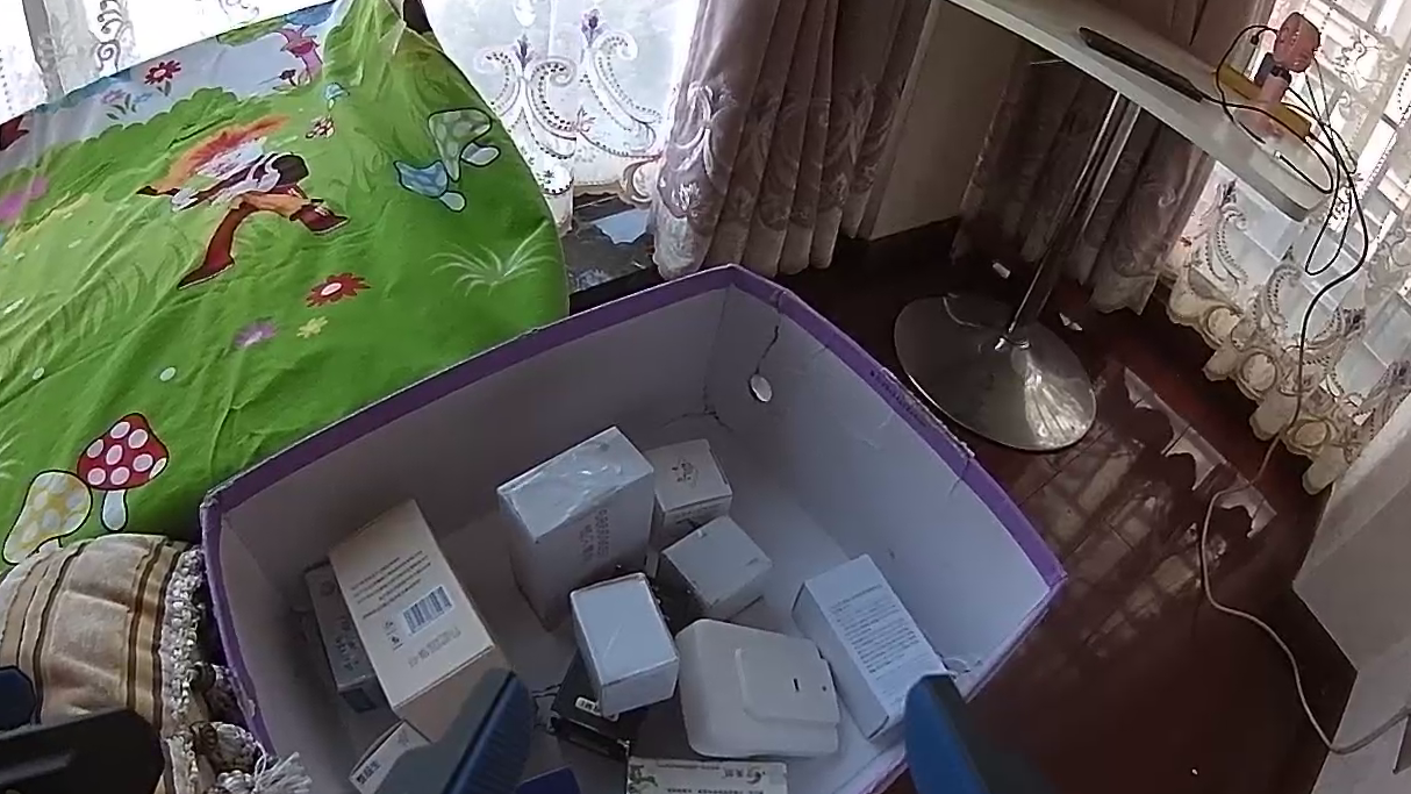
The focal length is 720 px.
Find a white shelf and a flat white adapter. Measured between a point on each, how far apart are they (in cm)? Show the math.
White shelf: at (1043, 11), depth ~ 70.8 cm
Flat white adapter: at (757, 689), depth ~ 31.6 cm
Gap across the image ~ 82.4 cm
Depth gap = 70.8 - 31.6 = 39.2 cm
Distance = sqrt(gap across the image**2 + depth gap**2) = sqrt(82.4**2 + 39.2**2) = 91.2 cm
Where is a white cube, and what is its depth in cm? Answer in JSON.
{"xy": [623, 643], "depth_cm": 27.8}
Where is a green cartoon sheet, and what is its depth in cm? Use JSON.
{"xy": [187, 271], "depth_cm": 34.0}
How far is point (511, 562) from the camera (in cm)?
34.3
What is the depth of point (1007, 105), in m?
1.273
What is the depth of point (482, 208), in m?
0.382
